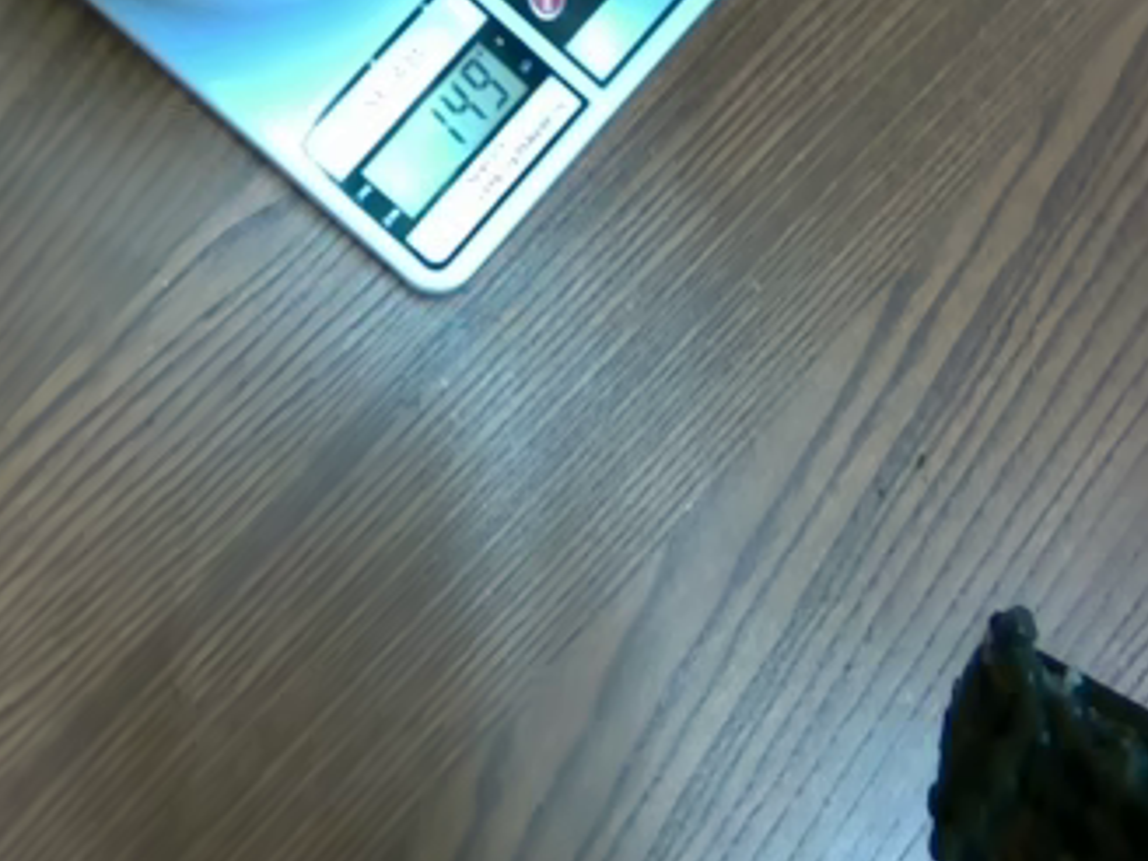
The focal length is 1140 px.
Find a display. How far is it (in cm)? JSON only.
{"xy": [477, 92], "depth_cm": 32.9}
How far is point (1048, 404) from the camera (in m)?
0.341
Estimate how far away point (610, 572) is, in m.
0.331
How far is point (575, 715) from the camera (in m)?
0.326
